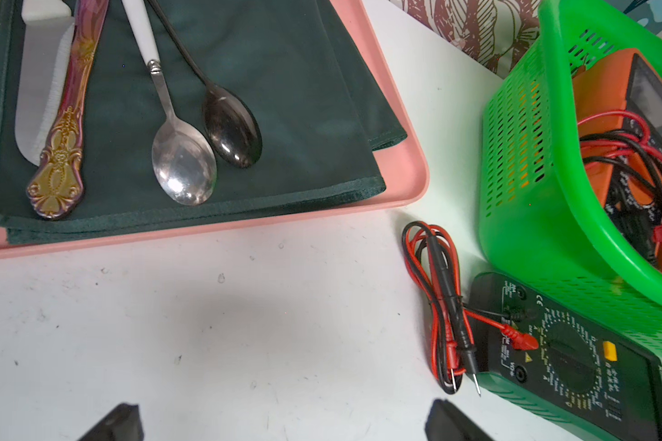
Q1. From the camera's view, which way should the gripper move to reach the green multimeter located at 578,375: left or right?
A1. right

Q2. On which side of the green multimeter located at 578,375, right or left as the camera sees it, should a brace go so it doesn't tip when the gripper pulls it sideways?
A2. left

